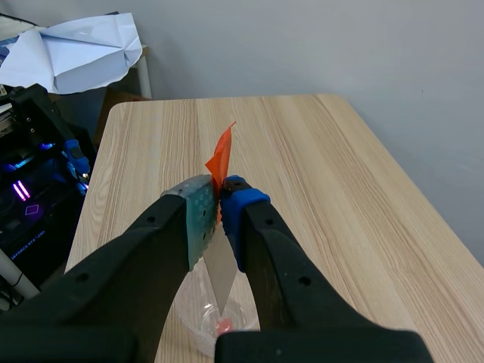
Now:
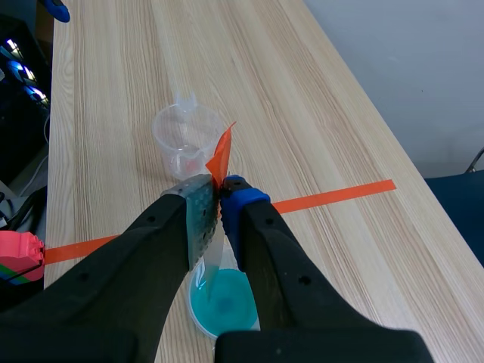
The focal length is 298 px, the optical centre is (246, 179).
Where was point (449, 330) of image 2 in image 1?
out of view
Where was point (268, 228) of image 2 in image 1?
on the gripper
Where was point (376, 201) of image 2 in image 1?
out of view
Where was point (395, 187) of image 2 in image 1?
out of view
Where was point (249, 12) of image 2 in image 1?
[299, 125]
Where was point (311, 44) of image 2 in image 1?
[369, 160]
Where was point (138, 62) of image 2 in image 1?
[176, 183]
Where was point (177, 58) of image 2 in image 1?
hidden
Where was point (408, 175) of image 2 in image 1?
out of view
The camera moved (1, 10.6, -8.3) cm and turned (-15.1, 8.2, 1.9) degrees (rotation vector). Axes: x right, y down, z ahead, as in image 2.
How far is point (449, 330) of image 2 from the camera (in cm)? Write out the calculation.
Match in image 1: out of view, so can't triangulate
Depth ≈ 39.2 cm
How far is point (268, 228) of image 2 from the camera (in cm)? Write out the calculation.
Match in image 1: it moves with the camera, so can't triangulate
Depth ≈ 8.7 cm
